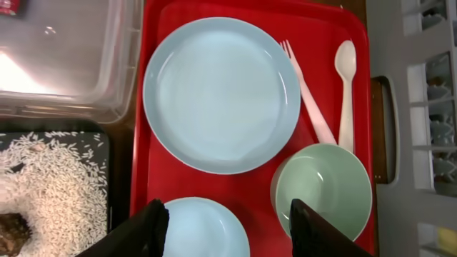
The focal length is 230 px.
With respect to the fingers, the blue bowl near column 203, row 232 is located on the left.
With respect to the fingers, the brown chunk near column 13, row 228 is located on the left.
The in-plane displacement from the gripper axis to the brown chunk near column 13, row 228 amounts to 20.7cm to the left and 11.1cm down.
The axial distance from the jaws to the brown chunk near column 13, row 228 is 8.5cm.
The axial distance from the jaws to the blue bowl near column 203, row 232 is 11.6cm.
